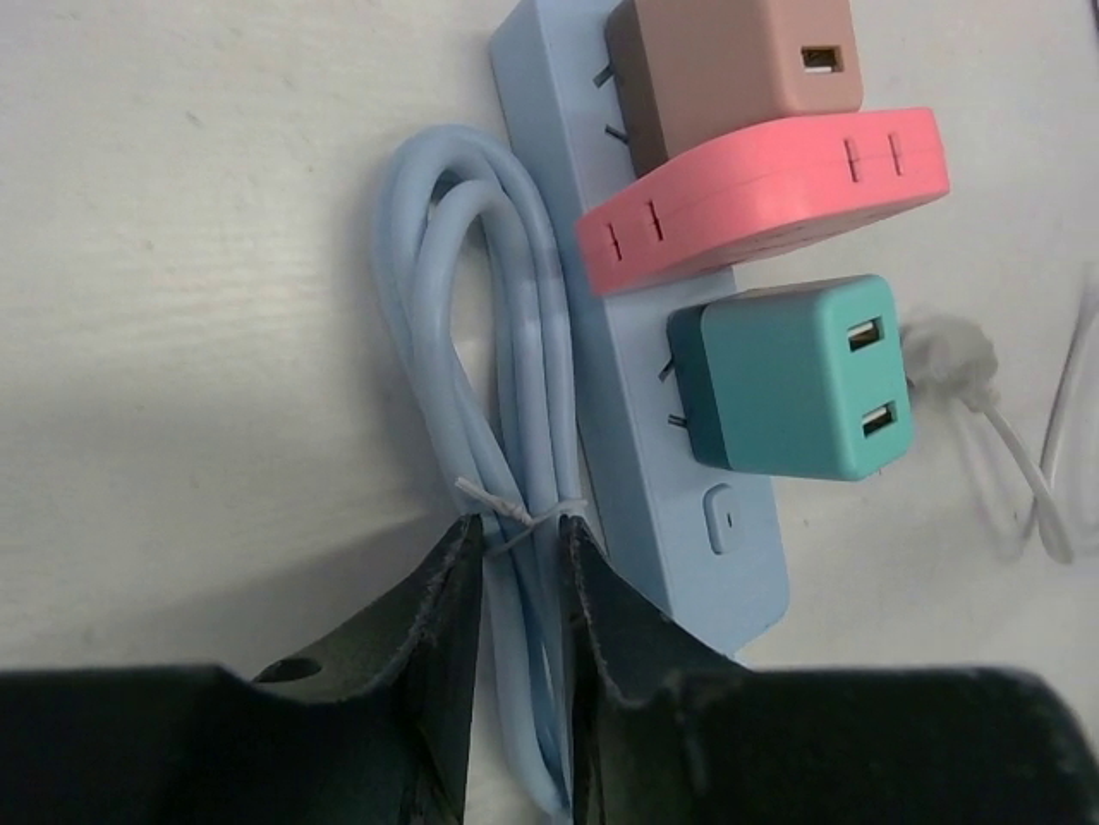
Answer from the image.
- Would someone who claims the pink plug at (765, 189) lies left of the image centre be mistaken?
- Yes
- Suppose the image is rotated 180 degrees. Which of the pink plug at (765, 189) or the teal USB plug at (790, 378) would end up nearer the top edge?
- The teal USB plug
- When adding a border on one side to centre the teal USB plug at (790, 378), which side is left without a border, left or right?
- Left
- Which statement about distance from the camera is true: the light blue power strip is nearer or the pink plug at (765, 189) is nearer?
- The pink plug is nearer
